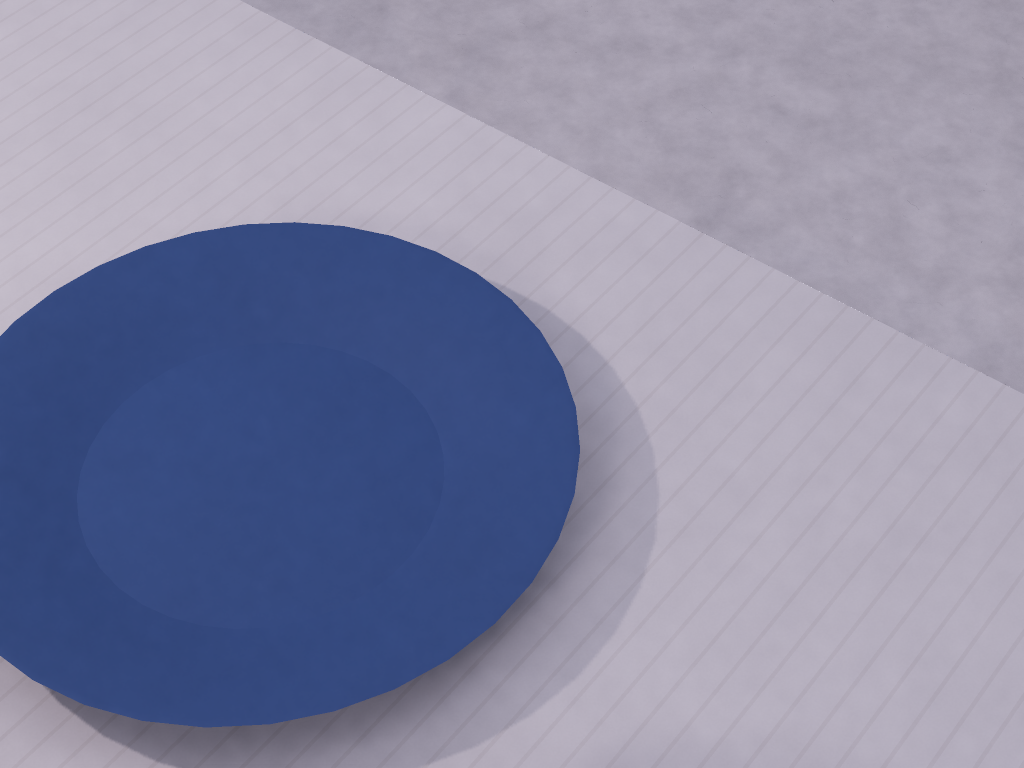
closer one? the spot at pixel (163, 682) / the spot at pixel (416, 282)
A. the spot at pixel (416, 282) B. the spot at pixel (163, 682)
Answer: B. the spot at pixel (163, 682)
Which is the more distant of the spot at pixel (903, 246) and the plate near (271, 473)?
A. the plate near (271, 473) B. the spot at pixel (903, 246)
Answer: B. the spot at pixel (903, 246)
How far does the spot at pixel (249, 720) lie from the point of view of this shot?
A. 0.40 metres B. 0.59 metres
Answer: B. 0.59 metres
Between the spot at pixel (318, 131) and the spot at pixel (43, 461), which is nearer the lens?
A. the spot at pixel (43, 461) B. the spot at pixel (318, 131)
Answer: A. the spot at pixel (43, 461)
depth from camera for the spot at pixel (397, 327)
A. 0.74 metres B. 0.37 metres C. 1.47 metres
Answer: A. 0.74 metres
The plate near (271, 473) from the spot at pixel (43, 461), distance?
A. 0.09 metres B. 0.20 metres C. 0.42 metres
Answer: A. 0.09 metres
